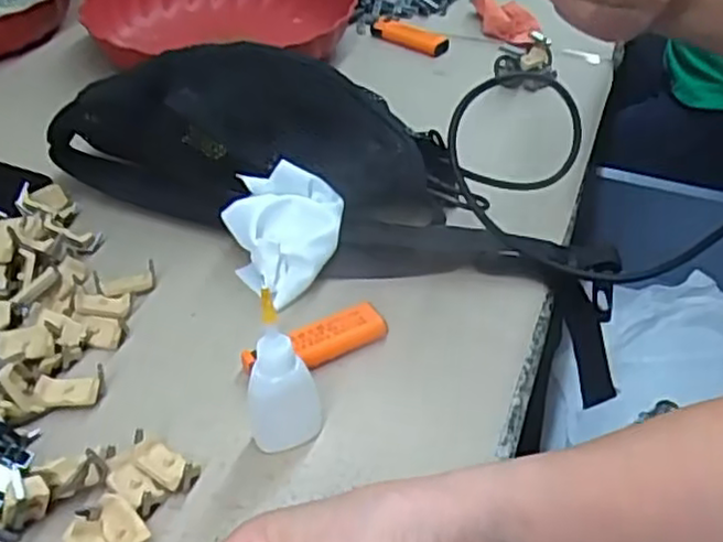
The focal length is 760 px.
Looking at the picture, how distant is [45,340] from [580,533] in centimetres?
28.3

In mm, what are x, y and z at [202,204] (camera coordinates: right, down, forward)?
(-108, -45, 515)

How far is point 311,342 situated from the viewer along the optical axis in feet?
1.370

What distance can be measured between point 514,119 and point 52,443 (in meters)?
0.396

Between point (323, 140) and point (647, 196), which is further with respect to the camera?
point (647, 196)

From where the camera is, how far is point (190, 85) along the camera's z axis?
1.633ft

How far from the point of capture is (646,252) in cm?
84.5

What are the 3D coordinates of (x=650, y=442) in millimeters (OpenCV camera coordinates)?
(123, 73, 324)

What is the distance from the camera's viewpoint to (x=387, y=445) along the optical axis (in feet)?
1.251

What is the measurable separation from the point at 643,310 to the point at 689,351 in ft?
0.205

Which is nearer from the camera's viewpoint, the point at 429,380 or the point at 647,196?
the point at 429,380

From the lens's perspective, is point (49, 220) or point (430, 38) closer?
point (49, 220)

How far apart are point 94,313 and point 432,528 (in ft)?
0.833

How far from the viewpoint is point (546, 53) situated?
67.3 centimetres

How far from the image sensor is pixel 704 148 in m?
0.853

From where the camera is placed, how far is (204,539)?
33.9 centimetres

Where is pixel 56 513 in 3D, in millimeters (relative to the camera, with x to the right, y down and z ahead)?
(-140, 111, 350)

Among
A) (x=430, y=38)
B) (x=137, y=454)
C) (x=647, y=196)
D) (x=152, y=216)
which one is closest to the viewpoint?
(x=137, y=454)

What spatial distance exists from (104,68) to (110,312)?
1.273 ft

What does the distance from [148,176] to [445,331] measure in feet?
0.763

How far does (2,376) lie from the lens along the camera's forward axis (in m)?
0.381

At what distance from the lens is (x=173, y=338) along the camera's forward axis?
436 mm

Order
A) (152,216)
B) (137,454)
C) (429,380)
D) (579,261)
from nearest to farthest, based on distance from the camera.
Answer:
(137,454) < (429,380) < (579,261) < (152,216)
